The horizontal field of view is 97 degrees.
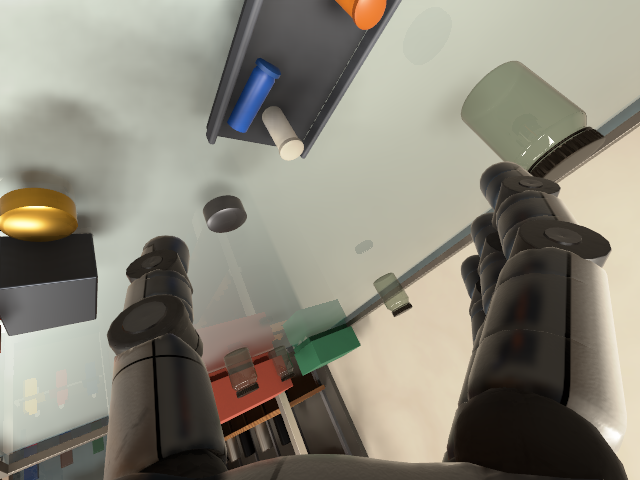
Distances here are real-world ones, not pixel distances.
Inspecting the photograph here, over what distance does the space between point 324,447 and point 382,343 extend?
932 mm

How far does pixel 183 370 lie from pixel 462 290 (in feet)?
4.13

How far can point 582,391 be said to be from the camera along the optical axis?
0.04 metres

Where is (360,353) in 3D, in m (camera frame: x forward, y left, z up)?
(1.602, -0.226, -0.635)

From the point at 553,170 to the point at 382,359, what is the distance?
4.535 feet

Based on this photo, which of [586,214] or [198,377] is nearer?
[198,377]

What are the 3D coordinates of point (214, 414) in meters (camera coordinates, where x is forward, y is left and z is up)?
(0.069, 0.026, -0.042)

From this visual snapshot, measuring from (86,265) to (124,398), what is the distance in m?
0.24

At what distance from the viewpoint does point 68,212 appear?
22.3 cm

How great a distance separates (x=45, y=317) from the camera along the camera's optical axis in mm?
265

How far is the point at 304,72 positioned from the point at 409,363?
1424 mm

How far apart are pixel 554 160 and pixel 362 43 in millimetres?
226

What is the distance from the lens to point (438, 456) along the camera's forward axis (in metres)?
1.29

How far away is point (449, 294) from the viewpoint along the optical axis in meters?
1.20

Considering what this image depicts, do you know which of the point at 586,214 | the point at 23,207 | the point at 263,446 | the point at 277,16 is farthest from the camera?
the point at 263,446

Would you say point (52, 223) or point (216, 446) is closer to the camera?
point (216, 446)

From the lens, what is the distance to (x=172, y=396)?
0.07 m

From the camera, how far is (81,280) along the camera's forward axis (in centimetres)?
24.5

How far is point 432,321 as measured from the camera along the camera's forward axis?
1267 millimetres

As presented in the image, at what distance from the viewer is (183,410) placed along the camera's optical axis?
0.209 ft

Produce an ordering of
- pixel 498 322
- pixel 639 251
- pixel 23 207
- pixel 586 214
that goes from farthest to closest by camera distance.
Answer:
pixel 586 214, pixel 639 251, pixel 23 207, pixel 498 322

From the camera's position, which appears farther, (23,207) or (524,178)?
(23,207)

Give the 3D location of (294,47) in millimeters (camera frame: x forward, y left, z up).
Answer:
(202, 18, 136)
